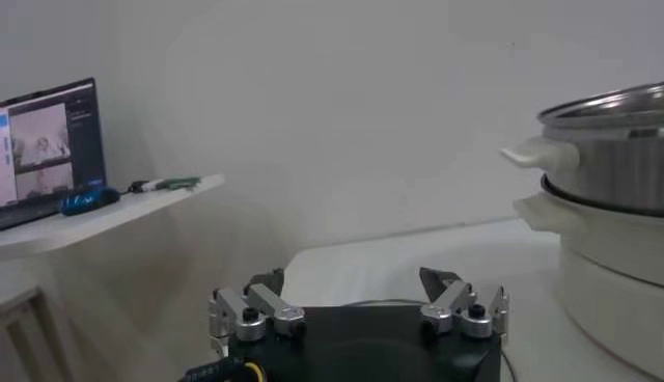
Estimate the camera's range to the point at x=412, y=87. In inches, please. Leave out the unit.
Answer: 25.6
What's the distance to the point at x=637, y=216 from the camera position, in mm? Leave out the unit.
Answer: 238
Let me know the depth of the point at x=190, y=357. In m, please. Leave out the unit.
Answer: 0.925
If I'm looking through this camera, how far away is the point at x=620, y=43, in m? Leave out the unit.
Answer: 0.568
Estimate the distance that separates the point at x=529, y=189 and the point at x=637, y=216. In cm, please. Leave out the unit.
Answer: 44.7
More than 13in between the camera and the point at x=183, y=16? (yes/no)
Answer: Yes.
